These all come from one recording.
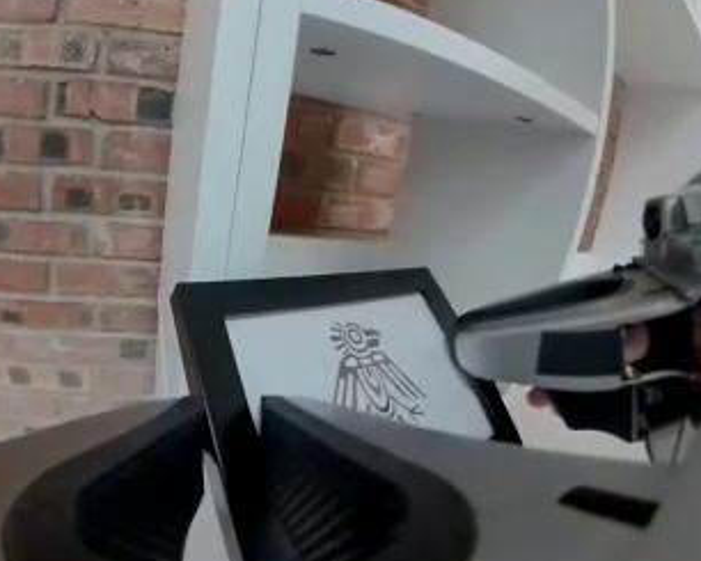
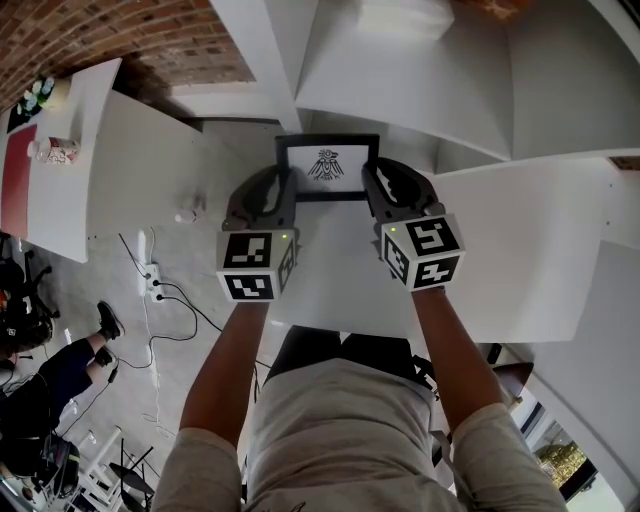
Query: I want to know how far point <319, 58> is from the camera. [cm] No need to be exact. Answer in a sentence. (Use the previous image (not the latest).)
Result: Point <319, 58> sits 18 centimetres from the camera.
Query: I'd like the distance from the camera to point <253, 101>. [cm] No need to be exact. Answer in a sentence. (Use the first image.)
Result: The camera is separated from point <253, 101> by 12 centimetres.
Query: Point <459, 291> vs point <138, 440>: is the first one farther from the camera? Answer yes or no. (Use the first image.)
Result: yes
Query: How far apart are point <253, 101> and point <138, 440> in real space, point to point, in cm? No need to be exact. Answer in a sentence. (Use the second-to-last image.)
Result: The direct distance between point <253, 101> and point <138, 440> works out to 12 centimetres.
